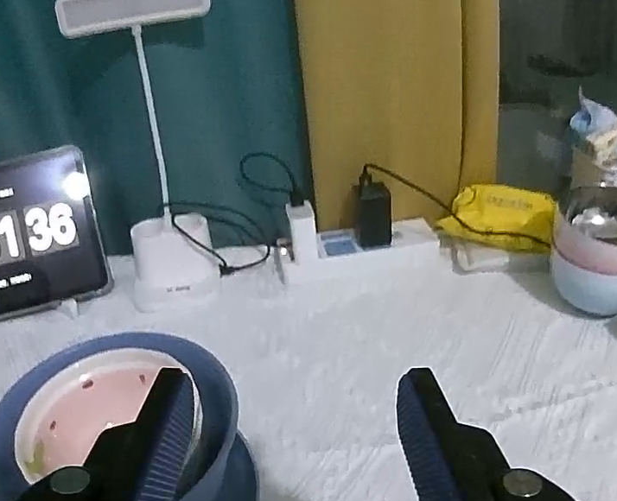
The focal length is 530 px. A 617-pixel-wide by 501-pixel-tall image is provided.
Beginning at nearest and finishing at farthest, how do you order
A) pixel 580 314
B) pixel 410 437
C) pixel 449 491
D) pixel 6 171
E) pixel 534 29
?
1. pixel 449 491
2. pixel 410 437
3. pixel 580 314
4. pixel 6 171
5. pixel 534 29

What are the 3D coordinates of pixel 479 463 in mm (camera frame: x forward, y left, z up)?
(83, -29, -37)

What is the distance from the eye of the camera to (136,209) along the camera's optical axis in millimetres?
651

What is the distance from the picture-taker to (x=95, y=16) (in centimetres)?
46.0

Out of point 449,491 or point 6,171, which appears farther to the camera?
point 6,171

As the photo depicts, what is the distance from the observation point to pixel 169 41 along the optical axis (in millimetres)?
534

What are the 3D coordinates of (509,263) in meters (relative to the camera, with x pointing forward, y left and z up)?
(0.578, -0.229, -0.015)

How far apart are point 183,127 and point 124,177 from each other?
10.8cm

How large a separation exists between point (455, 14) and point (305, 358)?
39.0cm

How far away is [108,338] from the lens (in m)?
0.345

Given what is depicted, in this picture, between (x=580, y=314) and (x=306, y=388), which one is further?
(x=580, y=314)

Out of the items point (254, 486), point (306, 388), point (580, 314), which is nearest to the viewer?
point (254, 486)

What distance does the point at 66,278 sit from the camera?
57.5cm

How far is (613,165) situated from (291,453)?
47.1 centimetres

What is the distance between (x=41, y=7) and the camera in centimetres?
52.6

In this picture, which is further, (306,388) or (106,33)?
(106,33)

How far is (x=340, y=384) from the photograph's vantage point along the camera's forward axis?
1.496 feet

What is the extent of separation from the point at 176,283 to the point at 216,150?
6.43 inches

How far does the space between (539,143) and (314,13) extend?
15.92 inches

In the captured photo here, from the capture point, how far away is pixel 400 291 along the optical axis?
1.895 feet

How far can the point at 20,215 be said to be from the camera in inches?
22.05

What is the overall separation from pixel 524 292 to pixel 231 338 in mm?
315

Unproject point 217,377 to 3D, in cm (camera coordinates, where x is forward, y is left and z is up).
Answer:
(31.2, 5.5, -7.7)
